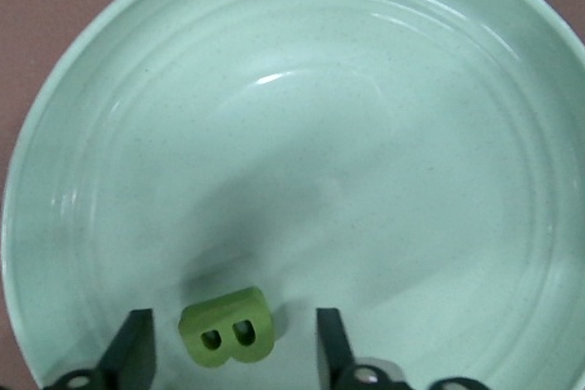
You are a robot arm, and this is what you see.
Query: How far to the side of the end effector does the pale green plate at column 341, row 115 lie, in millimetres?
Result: right: 36
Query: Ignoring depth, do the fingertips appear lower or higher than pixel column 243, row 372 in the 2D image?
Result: higher
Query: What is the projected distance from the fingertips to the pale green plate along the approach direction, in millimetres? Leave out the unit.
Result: 11
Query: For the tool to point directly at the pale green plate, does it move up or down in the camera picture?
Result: up
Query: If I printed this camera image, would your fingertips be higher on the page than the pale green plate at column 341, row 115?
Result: no
